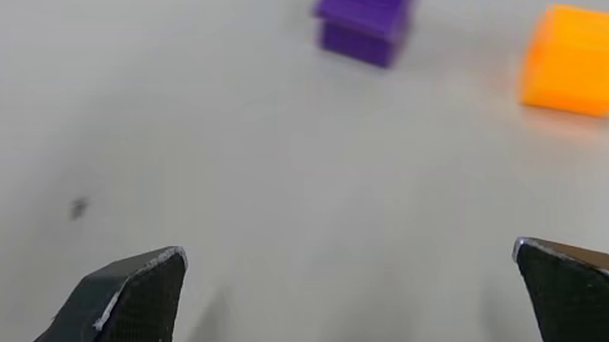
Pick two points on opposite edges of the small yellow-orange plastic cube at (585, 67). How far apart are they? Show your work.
True size: about 3.2 cm
Endpoints: (578, 113), (595, 11)
Apparent size = sqrt((595 - 578)^2 + (113 - 11)^2) = 103 px
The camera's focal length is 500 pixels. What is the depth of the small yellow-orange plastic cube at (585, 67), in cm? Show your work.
Distance from the camera = focal length * true size / apparent size = 500 * 3.2 / 103 = 15.5 cm
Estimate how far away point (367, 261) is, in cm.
13.4
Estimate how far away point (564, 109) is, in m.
0.165
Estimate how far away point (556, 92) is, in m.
0.162
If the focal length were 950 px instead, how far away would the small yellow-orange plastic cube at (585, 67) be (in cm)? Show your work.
Distance from the camera = focal length * true size / apparent size = 950 * 3.2 / 103 = 29.5 cm
